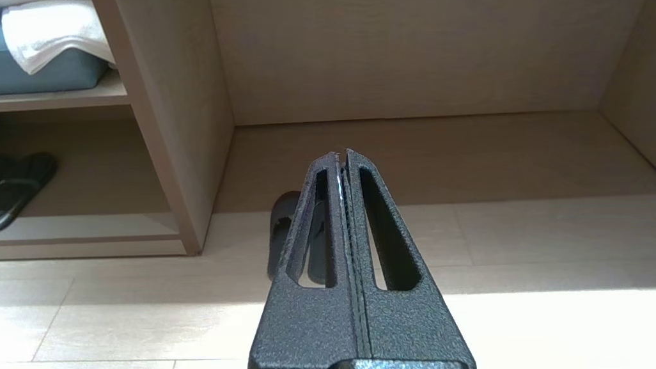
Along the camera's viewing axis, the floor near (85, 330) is 83 cm out.
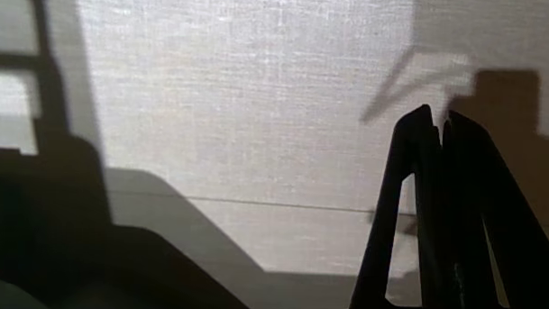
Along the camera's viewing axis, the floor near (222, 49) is 46 cm out.
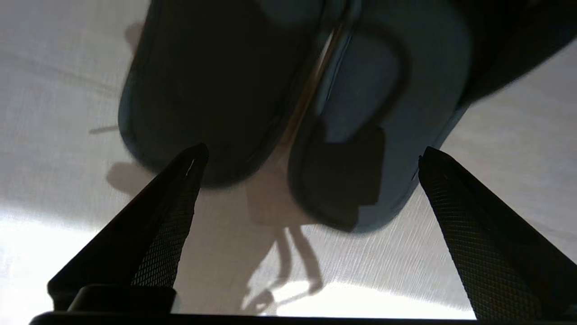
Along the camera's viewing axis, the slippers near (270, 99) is 16 cm out.
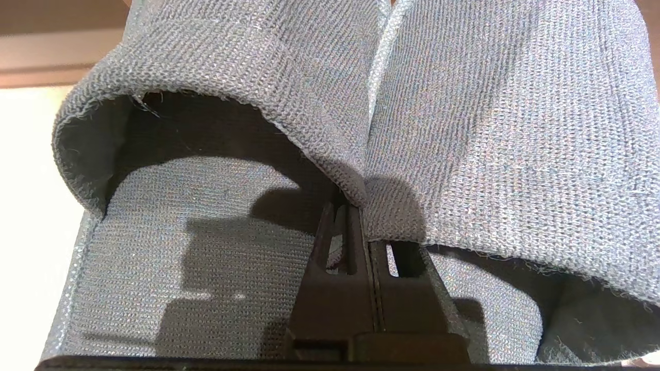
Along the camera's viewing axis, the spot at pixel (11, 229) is 69 cm out.
